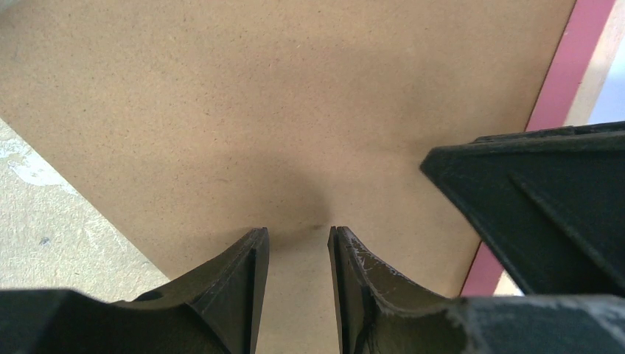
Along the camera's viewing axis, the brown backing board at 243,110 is 0.14 m out.
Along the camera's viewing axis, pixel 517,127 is 0.18 m out.
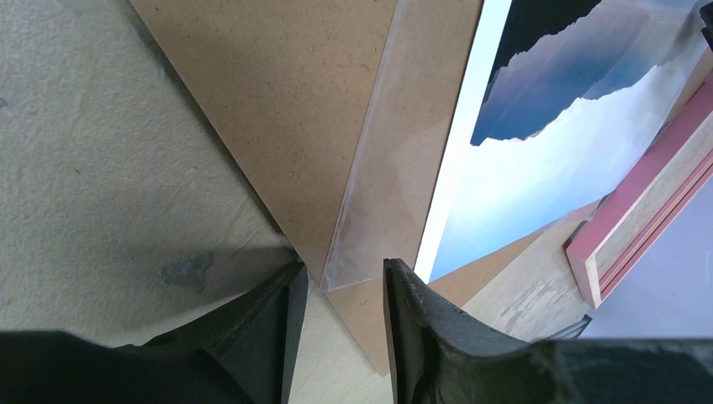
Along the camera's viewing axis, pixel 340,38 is 0.11 m out.
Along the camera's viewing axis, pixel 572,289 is 0.50 m out.
